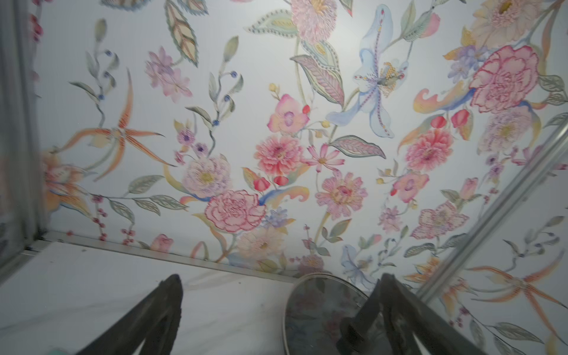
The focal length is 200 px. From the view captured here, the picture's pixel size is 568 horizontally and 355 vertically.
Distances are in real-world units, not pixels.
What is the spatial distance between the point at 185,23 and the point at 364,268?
80.8 cm

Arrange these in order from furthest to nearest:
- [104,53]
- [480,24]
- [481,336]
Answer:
[481,336]
[480,24]
[104,53]

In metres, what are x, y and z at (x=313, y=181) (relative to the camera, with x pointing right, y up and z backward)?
(0.085, -0.021, -0.536)

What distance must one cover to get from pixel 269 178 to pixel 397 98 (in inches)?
14.03

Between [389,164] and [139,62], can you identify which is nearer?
[139,62]

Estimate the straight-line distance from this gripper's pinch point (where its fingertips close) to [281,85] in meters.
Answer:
0.403

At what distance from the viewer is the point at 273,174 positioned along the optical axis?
1.676 ft

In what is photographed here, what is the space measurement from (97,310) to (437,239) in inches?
36.32

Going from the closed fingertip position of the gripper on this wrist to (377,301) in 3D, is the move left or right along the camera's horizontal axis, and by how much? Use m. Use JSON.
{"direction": "right", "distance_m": 0.209}

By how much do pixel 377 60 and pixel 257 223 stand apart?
47.4cm

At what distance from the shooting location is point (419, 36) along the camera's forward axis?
1.387 feet

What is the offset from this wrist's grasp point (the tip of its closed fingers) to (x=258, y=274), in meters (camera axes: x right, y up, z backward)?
(-0.068, -0.233, -0.500)

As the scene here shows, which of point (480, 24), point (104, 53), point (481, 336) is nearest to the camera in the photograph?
point (104, 53)

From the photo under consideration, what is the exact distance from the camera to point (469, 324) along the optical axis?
0.620 metres

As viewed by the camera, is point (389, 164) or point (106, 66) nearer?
point (106, 66)

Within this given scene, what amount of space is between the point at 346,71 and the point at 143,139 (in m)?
0.466

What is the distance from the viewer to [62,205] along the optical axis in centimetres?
47.2

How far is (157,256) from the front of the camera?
1.739ft

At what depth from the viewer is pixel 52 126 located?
1.323 ft

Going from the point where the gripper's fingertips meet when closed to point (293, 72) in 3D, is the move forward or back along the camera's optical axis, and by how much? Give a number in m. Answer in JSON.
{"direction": "forward", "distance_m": 0.326}

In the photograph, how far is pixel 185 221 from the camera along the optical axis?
0.531 meters

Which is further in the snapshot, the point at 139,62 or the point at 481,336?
the point at 481,336

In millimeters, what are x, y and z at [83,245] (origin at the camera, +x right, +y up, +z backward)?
(-473, -162, -475)

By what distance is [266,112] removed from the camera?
0.447 m

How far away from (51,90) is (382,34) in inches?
26.03

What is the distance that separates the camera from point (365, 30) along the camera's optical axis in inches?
16.01

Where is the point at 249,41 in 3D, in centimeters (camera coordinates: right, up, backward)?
(-6.2, 24.0, -38.9)
